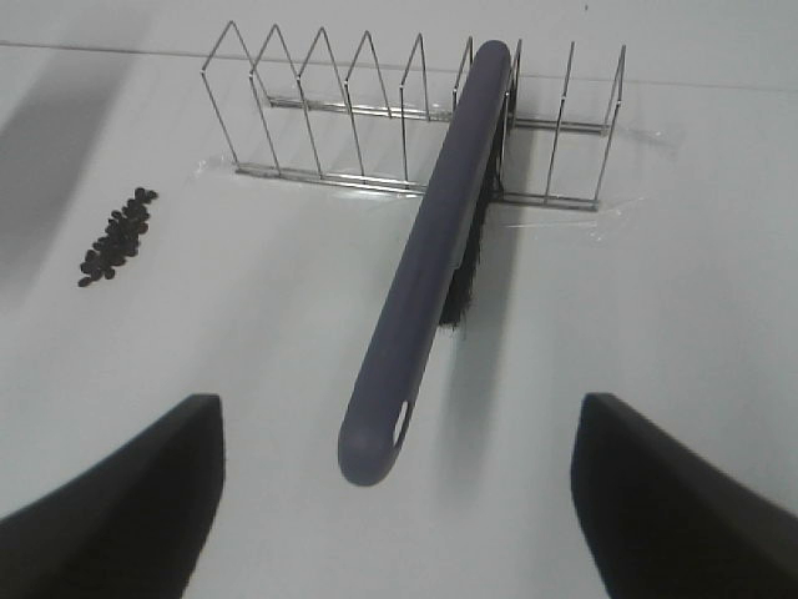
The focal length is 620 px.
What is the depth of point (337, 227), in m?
0.494
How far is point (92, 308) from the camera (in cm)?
47.2
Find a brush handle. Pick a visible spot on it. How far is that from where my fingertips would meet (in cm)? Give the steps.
Where the fingertips would meet: pixel (400, 440), depth: about 12.0 cm
Brush handle: pixel (394, 362), depth: about 29.2 cm
Forward = object depth - fingertip depth = 29.2 - 12.0 = 17.2 cm
Right of the fingertips: about -0.2 cm
Down from the fingertips: about 0.8 cm
Straight-line distance = sqrt(forward^2 + right^2 + down^2) = sqrt(17.2^2 + (-0.2)^2 + 0.8^2) = 17.2 cm
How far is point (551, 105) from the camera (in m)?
0.544
